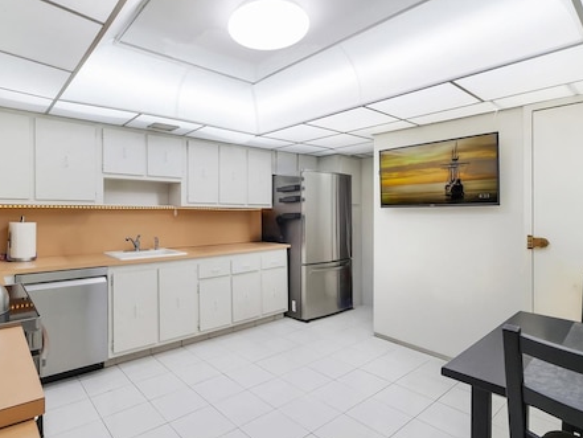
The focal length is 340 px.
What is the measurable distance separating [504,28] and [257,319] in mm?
3522

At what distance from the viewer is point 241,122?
3.31 metres

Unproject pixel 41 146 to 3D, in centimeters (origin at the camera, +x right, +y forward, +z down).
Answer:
(-219, 269, -64)

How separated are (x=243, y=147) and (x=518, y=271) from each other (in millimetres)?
3048

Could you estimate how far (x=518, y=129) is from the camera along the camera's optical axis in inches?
118

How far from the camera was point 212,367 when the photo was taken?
9.87ft

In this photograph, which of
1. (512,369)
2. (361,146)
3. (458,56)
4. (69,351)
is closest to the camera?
(512,369)

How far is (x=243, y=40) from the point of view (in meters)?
1.97

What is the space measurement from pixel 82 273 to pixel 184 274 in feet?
3.19

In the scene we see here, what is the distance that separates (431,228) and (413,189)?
413 mm

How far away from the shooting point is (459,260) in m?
3.36

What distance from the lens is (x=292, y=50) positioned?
2.45m

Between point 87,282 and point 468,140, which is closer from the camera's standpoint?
point 87,282

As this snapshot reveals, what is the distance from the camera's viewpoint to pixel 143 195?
3617mm

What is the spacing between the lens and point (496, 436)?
7.59ft

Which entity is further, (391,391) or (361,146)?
(361,146)

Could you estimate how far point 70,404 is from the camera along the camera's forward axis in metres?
2.29

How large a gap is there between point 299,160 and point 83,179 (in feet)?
9.76

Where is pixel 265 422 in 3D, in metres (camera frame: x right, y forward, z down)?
(-0.19, 2.26, 1.33)

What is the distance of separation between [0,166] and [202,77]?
181cm

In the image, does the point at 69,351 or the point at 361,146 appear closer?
the point at 69,351

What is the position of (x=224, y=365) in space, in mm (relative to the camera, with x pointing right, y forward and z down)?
(-629, 3041, 1315)

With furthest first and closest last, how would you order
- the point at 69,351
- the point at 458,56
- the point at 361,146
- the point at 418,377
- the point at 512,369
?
the point at 361,146, the point at 418,377, the point at 69,351, the point at 458,56, the point at 512,369
